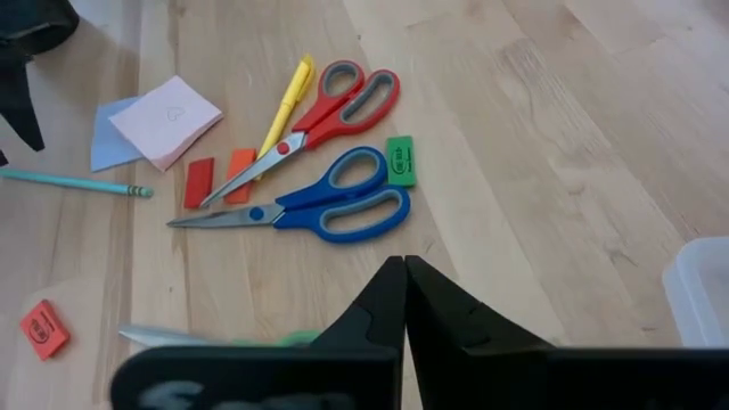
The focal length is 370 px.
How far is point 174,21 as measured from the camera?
0.429 meters

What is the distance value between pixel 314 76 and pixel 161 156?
0.155 meters

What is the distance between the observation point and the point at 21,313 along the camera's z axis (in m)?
0.287

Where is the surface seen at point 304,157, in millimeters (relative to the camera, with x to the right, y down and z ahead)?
(-52, -41, 308)

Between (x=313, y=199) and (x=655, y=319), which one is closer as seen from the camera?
(x=655, y=319)

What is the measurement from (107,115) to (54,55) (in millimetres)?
159

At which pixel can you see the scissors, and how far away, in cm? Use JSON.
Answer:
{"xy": [308, 205], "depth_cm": 27.9}

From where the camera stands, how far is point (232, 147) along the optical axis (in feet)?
1.072

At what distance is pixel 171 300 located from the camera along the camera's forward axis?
271 mm

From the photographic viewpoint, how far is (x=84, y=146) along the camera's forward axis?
360 mm

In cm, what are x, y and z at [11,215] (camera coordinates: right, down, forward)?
(-32.6, 0.8, 33.6)

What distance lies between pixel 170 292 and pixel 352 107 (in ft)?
0.671

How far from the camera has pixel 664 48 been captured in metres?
0.294

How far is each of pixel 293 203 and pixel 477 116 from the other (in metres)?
0.162

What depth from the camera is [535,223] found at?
0.250 m

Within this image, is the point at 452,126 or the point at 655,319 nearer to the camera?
the point at 655,319

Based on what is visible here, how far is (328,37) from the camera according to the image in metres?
0.370

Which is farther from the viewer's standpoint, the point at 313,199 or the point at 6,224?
the point at 6,224
